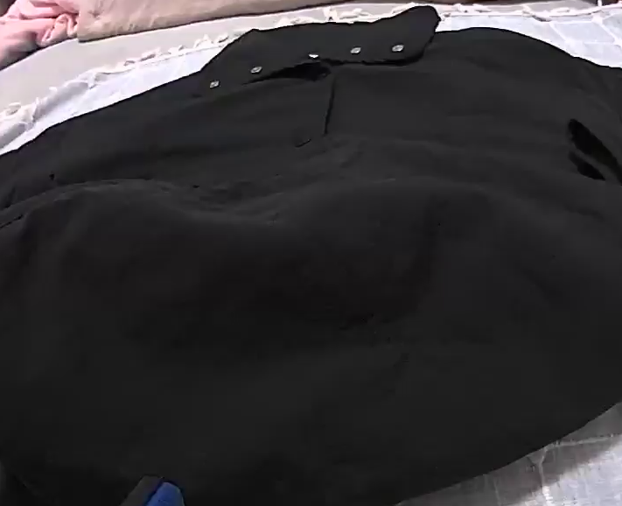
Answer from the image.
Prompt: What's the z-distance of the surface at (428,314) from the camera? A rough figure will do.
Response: The range from the camera to the surface at (428,314) is 214mm.

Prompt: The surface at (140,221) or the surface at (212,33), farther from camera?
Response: Seen from the camera, of the surface at (140,221) and the surface at (212,33) the further one is the surface at (212,33).

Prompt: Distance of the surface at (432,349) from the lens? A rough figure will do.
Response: The surface at (432,349) sits 210mm from the camera.

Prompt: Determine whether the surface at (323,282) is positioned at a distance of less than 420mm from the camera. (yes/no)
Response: Yes

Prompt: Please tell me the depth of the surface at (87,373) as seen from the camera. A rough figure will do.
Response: Measured from the camera, the surface at (87,373) is 185mm away.

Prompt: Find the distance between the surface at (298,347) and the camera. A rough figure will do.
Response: From the viewpoint of this photo, the surface at (298,347) is 201mm away.

